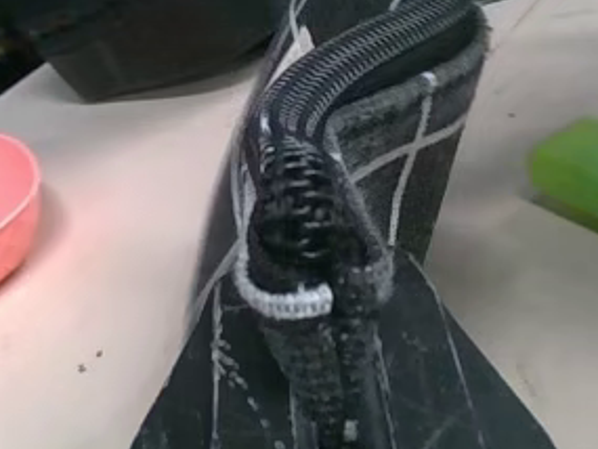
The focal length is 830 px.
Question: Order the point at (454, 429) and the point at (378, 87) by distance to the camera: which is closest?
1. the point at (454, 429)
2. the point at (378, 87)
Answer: 1

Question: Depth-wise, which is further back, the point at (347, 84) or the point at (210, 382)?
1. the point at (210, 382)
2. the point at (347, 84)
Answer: 2

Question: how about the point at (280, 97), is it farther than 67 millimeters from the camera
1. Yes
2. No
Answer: 1

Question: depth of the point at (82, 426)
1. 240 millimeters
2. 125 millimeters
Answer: 1

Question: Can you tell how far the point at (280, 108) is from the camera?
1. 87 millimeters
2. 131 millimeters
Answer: 1

